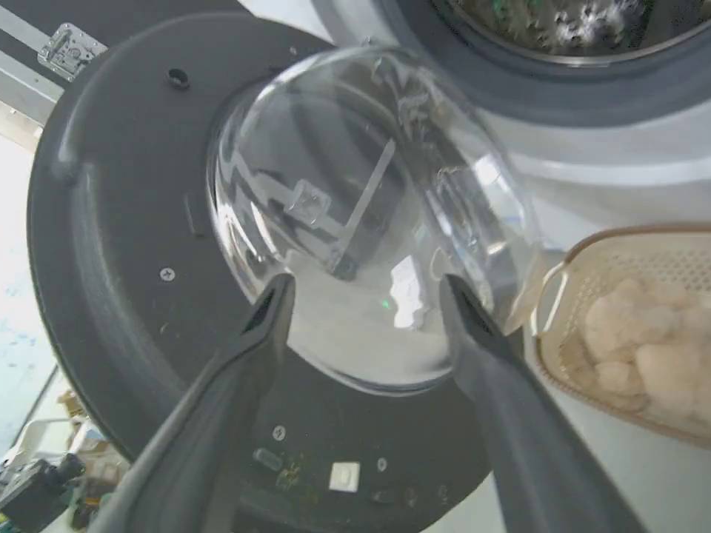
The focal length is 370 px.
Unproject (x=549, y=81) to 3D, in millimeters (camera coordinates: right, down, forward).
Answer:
(224, -215, 414)

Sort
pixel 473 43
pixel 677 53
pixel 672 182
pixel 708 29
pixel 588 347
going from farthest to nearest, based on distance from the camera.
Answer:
pixel 588 347 > pixel 473 43 > pixel 672 182 > pixel 677 53 > pixel 708 29

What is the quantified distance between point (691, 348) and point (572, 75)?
0.34 m

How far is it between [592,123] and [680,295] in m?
0.28

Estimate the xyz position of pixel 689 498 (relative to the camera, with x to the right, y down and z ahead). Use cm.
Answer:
(39.7, 27.7, 41.0)

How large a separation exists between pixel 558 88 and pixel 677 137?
0.13 metres

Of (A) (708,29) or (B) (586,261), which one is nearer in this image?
(A) (708,29)

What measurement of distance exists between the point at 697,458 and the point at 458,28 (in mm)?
595

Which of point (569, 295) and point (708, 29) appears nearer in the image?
point (708, 29)

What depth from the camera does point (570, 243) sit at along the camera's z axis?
613mm

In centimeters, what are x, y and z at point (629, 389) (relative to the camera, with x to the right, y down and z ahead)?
(34.4, 15.5, 44.9)

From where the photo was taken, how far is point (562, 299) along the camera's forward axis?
533 millimetres

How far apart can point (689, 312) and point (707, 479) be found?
0.20 meters

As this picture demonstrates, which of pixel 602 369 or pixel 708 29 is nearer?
pixel 708 29

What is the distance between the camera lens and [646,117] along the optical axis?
1.117ft

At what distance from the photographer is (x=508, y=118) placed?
0.44 meters

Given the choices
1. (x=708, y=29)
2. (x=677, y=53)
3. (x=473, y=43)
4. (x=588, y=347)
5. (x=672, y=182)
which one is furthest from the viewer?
(x=588, y=347)

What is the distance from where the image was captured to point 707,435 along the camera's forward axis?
362mm

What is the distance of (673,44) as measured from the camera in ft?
0.97

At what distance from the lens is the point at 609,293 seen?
1.663 feet

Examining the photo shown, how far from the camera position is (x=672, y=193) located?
0.39 m

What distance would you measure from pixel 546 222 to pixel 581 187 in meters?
0.13

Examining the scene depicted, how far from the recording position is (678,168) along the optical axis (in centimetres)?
36.5
